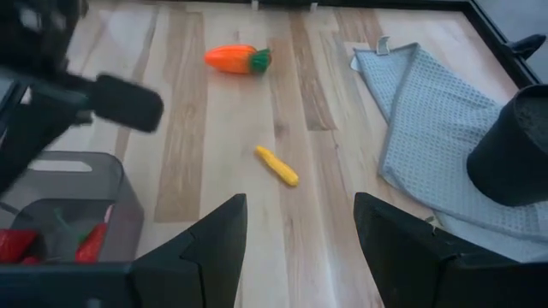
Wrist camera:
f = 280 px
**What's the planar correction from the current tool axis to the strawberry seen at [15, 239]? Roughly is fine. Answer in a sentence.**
Aligning the claw with the strawberry seen at [15, 239] in the tool frame takes 0.23 m to the left and 0.10 m down.

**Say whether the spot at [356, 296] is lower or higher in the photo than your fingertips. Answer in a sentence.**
The spot at [356, 296] is lower in the photo.

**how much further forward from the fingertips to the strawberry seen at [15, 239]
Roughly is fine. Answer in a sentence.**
In the pointing direction, the distance still to close between the jaws and the strawberry seen at [15, 239] is 0.10 m.

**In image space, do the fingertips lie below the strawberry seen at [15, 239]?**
No.

